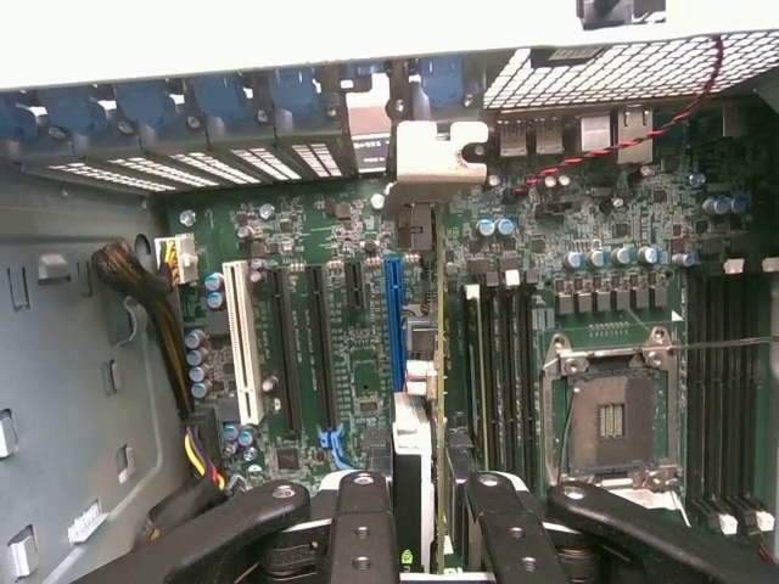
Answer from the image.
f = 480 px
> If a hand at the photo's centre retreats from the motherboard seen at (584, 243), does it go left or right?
left
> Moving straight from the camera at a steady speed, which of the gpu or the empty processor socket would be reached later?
the empty processor socket
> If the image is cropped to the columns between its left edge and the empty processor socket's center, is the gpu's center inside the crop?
yes
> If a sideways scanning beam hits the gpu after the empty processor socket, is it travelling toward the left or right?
left
